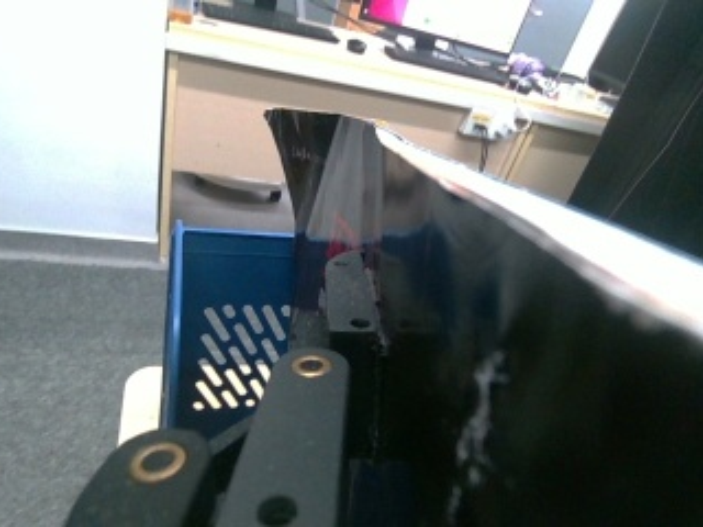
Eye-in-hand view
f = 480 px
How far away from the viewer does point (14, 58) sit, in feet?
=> About 3.8 feet.
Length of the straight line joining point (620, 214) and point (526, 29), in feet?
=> About 3.0 feet.
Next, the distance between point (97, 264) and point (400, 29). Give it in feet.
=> About 4.4 feet.
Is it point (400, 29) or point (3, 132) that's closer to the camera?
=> Point (3, 132).
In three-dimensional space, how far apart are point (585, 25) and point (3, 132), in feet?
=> About 7.2 feet.
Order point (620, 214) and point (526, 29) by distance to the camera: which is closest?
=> Point (620, 214).
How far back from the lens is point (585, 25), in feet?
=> About 6.7 feet.
